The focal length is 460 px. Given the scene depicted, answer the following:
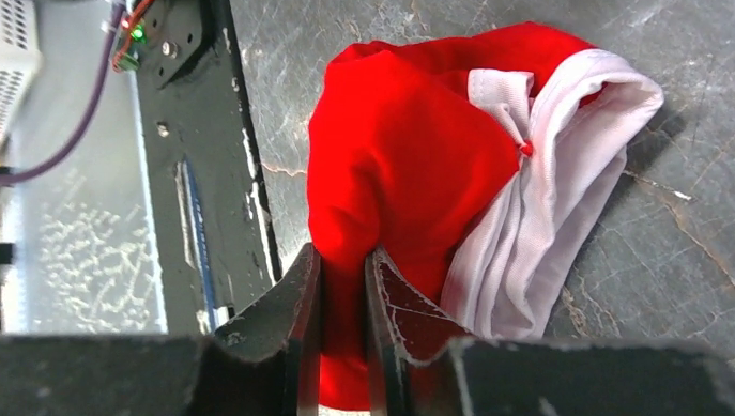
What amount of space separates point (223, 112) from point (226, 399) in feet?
0.834

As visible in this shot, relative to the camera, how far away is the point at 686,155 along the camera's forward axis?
0.416 ft

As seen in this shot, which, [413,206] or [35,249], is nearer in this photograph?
[413,206]

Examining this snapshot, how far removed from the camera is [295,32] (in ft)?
0.765

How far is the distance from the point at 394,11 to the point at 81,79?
37.8cm

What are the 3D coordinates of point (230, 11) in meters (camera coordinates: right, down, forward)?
(-0.084, -0.121, 0.278)

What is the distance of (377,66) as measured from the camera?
120 mm

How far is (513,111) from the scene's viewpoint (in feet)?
0.447

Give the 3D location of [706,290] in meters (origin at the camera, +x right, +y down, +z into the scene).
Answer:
(0.088, 0.021, 0.123)

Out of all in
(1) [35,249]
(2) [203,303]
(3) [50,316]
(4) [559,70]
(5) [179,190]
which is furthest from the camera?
(1) [35,249]

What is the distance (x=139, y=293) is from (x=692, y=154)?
1.098 feet

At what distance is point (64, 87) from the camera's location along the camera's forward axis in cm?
46.7

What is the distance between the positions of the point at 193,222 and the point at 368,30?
0.162m

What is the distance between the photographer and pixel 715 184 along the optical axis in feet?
0.402

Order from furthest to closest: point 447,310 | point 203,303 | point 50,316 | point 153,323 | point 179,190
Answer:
point 50,316 → point 153,323 → point 179,190 → point 203,303 → point 447,310

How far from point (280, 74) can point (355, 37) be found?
0.175 feet

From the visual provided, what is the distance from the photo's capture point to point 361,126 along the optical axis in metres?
0.121

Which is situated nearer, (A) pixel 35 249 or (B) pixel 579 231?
(B) pixel 579 231

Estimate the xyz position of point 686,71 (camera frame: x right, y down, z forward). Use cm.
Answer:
(8.6, -3.7, 12.7)

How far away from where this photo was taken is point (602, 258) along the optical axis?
139 millimetres

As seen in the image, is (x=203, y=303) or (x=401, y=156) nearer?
(x=401, y=156)

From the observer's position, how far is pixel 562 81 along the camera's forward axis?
0.407 feet

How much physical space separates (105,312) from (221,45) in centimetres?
24.5
